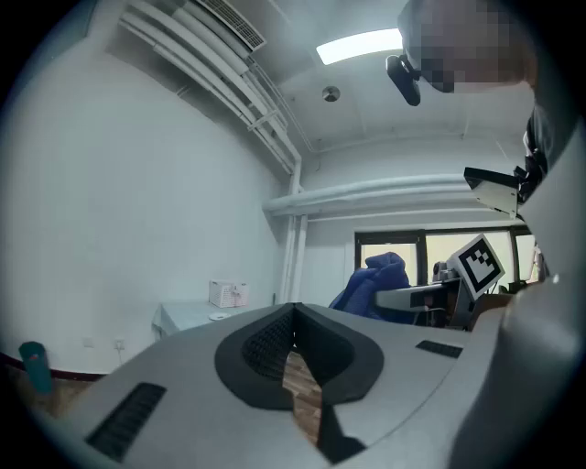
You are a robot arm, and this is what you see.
Is pixel (368, 240) located more distant from the camera compared to pixel (244, 118)?
Options: Yes | No
Yes

Which of these two is further from the camera: pixel (235, 234), pixel (257, 202)?
Options: pixel (235, 234) | pixel (257, 202)
pixel (257, 202)

Estimate depth: pixel (183, 273).
Options: 65 cm | 101 cm
101 cm

Estimate the distance between the camera and pixel (201, 176).
Options: 116 cm | 56 cm | 27 cm
116 cm

Compute the norm of the vector from pixel (201, 176) to pixel (235, 234).
Options: 359 cm | 210 cm | 72 cm | 123 cm
72 cm

Depth reading at pixel (235, 291)?
Options: 117 cm | 211 cm
117 cm

